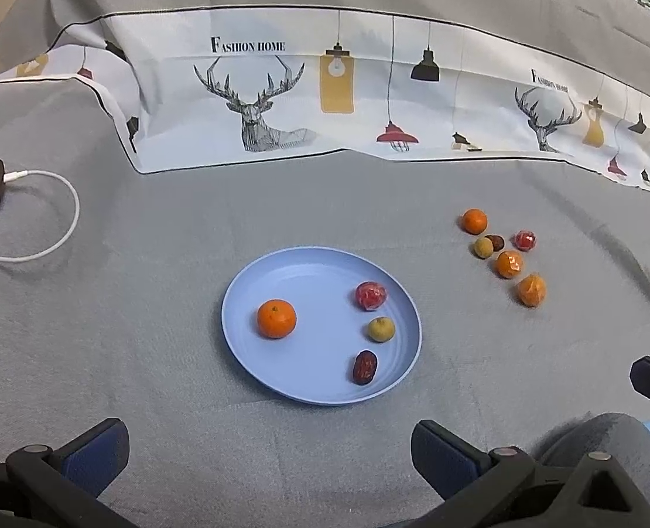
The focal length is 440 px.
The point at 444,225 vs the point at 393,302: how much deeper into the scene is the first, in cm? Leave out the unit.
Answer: 13.9
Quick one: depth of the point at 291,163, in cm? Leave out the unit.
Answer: 65.5
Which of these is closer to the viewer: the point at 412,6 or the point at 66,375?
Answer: point at 66,375
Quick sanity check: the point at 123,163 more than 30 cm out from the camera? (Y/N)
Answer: Y
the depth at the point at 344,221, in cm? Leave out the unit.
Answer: 57.3
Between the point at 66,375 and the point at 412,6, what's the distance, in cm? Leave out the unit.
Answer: 75.9
